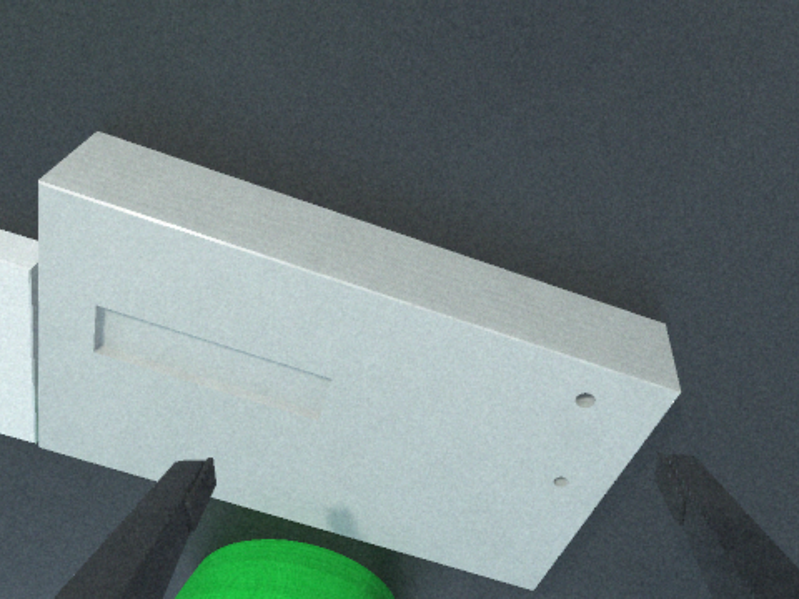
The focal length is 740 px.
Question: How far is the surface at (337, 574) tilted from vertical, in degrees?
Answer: 12 degrees

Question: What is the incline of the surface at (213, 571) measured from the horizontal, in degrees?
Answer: 78 degrees

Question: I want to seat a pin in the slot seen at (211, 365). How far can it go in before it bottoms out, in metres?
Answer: 0.003 m

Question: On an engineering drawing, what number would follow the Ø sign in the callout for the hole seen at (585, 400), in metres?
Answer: 0.005 m

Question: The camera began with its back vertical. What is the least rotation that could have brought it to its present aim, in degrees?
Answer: 53 degrees

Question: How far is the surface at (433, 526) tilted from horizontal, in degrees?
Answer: 0 degrees

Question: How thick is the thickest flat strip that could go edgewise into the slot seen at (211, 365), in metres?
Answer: 0.018 m

